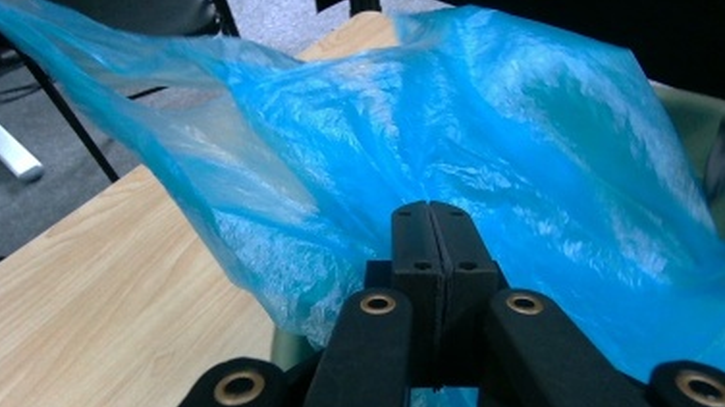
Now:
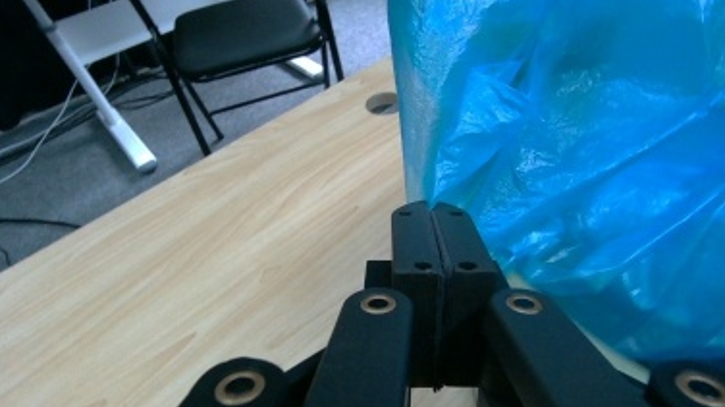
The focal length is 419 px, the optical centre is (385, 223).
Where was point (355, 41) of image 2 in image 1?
[263, 12]
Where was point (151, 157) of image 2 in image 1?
[34, 162]
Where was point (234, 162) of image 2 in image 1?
[111, 216]
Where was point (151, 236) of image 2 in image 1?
[8, 327]
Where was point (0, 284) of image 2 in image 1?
out of view
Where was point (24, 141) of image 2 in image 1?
out of view
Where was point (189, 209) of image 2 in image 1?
[58, 284]
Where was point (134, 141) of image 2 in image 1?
[9, 144]
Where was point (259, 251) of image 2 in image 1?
[148, 334]
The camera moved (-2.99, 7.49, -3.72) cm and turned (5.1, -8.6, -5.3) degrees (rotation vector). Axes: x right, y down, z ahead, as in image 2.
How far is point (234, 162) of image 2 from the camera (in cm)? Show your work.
Same point in image 1: (111, 216)
Lens distortion: small
With the camera's turn undone = (111, 216) rotated by (-5.1, 8.6, 5.3) degrees = (193, 232)
Parallax in y = 232 - 162 = 70 px
Pixels from centre = 232 - 223 = 9 px
Depth = (focal length * move down - pixels from centre * move ahead) / parallax = (419 * 7.49 - 9 * (-3.72)) / 70 = (3138.31 - (-33.48)) / 70 = 3171.79 / 70 = 45.3 cm
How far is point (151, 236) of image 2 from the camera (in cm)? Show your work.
Same point in image 1: (8, 327)
Lens distortion: small
With the camera's turn undone = (8, 327) rotated by (-5.1, 8.6, 5.3) degrees = (94, 324)
Parallax in y = 324 - 236 = 88 px
Pixels from centre = 324 - 223 = 101 px
Depth = (focal length * move down - pixels from centre * move ahead) / parallax = (419 * 7.49 - 101 * (-3.72)) / 88 = (3138.31 - (-375.72)) / 88 = 3514.03 / 88 = 39.9 cm
